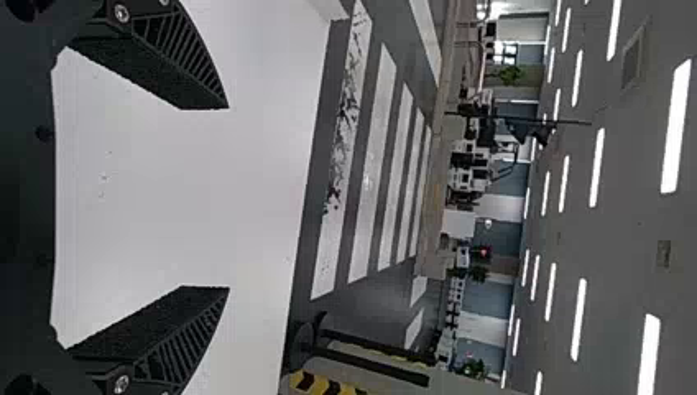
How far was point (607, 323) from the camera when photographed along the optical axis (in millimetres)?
4386

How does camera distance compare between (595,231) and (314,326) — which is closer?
(314,326)

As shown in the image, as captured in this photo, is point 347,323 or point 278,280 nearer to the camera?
point 278,280

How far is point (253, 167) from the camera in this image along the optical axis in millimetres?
530

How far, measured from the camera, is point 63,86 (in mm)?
286

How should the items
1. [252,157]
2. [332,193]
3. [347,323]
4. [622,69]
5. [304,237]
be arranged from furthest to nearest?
[622,69], [347,323], [332,193], [304,237], [252,157]

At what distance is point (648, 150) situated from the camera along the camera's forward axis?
12.830 ft

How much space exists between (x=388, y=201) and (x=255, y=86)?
3765mm

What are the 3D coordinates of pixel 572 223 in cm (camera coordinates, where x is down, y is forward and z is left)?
(50.9, 668.3, -411.9)

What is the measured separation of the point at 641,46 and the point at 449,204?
5.50 m

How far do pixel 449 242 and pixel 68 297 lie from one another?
9699mm

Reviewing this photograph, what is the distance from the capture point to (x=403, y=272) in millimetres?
5575

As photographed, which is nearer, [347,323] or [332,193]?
[332,193]

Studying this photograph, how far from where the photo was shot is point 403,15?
150.46 inches

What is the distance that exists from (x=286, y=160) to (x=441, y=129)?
627.1 cm

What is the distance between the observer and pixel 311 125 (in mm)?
673

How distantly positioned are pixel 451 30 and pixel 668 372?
5780mm

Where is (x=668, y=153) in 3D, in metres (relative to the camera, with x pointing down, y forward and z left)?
(-0.407, 3.424, -3.038)

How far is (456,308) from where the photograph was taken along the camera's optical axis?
14421 millimetres

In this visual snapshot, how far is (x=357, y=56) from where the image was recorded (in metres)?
2.77

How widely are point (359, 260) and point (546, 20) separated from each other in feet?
46.50

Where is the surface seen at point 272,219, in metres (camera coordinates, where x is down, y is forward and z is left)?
(0.039, 0.588, 0.135)

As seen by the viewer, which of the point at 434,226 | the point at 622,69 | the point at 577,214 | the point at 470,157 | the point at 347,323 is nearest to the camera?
the point at 347,323
